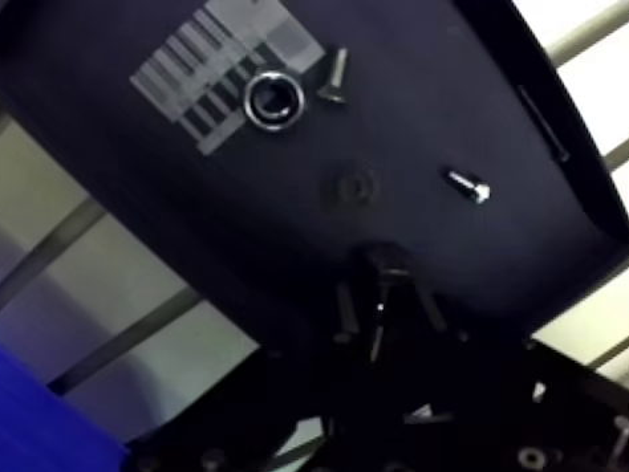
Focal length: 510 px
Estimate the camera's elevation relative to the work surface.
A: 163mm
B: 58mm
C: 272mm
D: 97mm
A
